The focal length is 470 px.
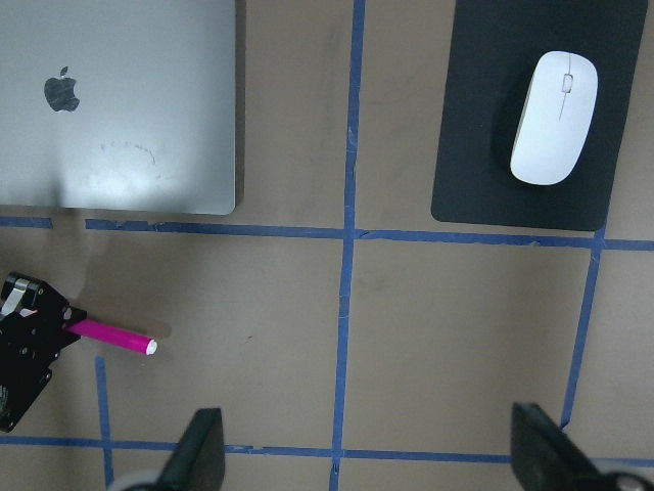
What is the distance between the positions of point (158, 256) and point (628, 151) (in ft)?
1.479

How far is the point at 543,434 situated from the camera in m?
0.125

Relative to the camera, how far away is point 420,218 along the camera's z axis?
0.446 m

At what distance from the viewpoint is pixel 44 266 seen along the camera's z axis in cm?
45.7

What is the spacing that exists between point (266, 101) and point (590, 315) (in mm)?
375

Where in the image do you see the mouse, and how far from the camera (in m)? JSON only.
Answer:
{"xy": [553, 117], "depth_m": 0.402}

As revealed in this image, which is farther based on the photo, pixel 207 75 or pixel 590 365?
pixel 590 365

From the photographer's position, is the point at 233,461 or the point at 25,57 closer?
the point at 25,57

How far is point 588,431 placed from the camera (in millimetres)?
499

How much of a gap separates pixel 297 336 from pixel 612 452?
14.29 inches

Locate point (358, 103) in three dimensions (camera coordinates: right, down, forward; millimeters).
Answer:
(22, -124, 422)

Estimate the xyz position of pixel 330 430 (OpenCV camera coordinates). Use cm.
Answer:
(-0.3, 19.9, 50.0)

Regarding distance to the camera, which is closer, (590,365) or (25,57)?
(25,57)

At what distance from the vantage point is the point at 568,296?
0.464 m

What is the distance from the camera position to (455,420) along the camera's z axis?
0.497 metres

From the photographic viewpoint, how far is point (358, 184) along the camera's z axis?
17.28 inches

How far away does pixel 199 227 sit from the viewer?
44.9 cm

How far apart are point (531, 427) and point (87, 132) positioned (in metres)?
0.427
